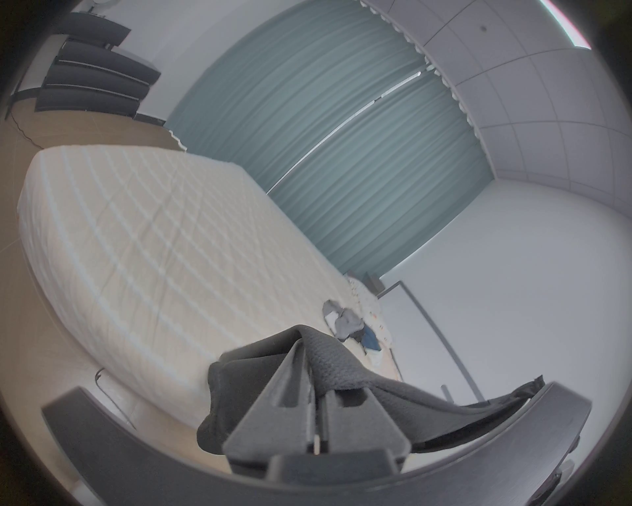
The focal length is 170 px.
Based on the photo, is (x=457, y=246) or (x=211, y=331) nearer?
(x=211, y=331)

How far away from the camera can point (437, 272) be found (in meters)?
1.516

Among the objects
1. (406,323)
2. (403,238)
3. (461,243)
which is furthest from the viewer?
(403,238)

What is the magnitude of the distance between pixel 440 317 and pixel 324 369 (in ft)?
5.207

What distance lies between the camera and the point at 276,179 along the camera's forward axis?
1.676 m

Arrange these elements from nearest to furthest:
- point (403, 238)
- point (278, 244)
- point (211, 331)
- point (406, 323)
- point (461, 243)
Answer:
point (211, 331) < point (278, 244) < point (406, 323) < point (461, 243) < point (403, 238)

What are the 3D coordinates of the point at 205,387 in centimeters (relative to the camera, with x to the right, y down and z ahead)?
(-20.9, 25.6, 23.6)

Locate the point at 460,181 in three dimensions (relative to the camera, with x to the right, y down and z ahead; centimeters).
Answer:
(181.4, -89.1, 164.3)

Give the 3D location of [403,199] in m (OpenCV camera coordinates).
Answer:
(0.996, -0.600, 1.757)

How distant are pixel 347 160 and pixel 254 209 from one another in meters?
1.152

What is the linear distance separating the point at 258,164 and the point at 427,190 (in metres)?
1.917

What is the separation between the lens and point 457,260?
1.409 metres

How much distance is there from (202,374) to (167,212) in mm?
456

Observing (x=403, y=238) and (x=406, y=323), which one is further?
(x=403, y=238)

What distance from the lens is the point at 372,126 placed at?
1.457 m

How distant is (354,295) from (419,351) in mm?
731

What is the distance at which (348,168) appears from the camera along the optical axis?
163.6 centimetres

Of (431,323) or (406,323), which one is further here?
(406,323)

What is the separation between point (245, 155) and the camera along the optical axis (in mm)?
1573

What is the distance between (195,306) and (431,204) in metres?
2.317

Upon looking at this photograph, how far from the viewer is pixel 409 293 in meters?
1.578

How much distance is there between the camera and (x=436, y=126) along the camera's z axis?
1.405m

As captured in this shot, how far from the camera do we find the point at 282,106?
1.380m
